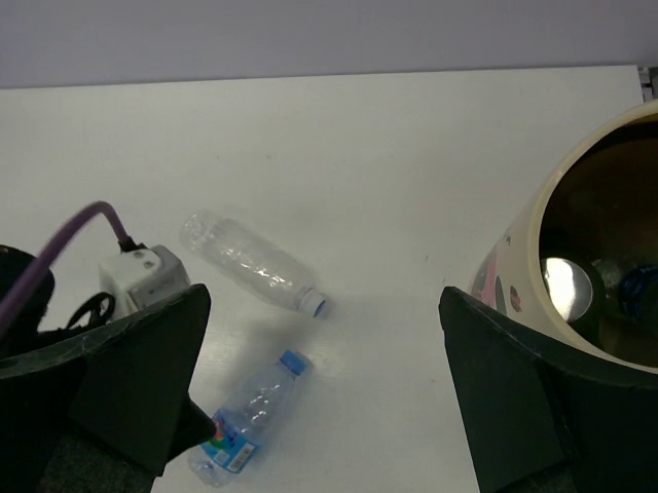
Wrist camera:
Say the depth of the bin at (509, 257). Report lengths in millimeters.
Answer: ~307 millimeters
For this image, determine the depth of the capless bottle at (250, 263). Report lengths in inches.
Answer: ~20.8 inches
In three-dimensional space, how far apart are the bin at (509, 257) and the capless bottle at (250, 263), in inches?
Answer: ~13.0 inches
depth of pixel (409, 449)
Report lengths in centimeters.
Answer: ~45.7 centimeters
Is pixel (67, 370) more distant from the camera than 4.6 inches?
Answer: no
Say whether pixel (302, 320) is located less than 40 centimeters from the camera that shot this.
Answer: no
